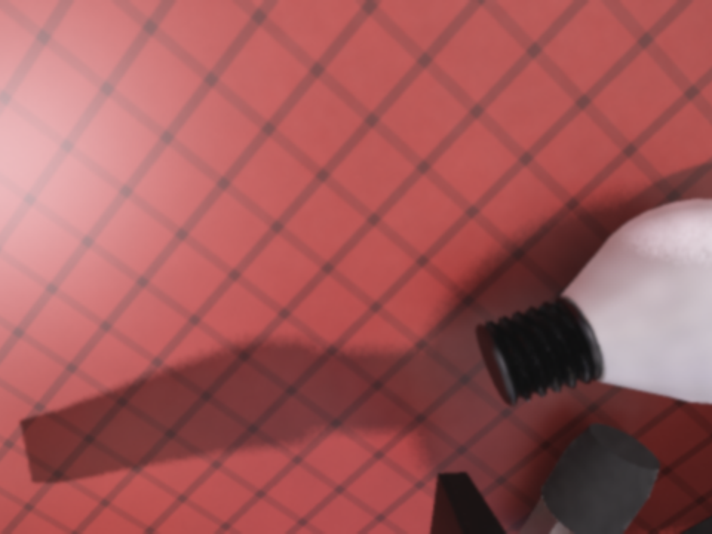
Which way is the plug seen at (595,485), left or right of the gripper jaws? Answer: Right
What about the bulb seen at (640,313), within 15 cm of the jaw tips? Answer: Yep
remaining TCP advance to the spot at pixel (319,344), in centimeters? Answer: 1.3 cm
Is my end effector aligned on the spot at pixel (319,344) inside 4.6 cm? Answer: Yep
